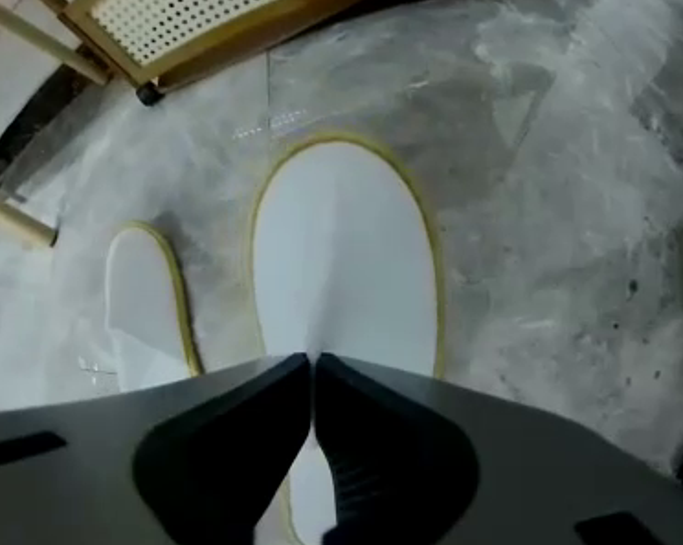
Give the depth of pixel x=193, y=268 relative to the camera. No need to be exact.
24 centimeters
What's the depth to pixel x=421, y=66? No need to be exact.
22 centimeters
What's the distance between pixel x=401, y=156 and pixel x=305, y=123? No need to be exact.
10 centimeters
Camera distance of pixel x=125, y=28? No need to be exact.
19 centimeters
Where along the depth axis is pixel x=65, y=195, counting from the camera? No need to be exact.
35 centimeters
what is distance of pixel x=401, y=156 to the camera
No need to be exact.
21 centimeters
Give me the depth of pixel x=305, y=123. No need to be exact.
24 centimeters
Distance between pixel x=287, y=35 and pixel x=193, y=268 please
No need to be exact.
30 centimeters
